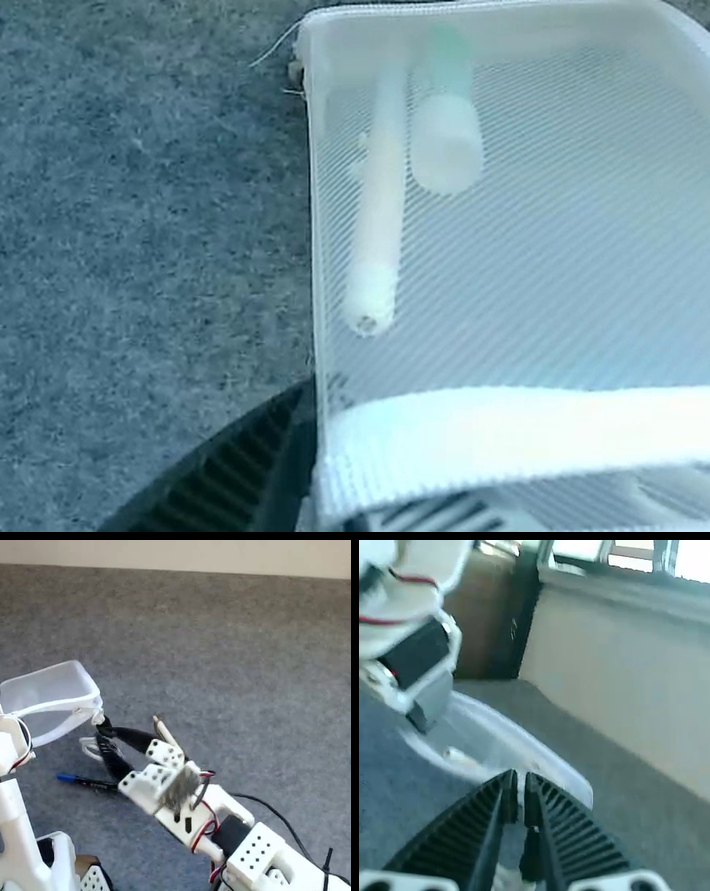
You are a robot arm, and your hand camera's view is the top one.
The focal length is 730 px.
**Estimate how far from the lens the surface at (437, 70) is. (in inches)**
11.5

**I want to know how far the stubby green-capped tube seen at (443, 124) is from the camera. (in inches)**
10.8

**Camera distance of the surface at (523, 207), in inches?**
9.8

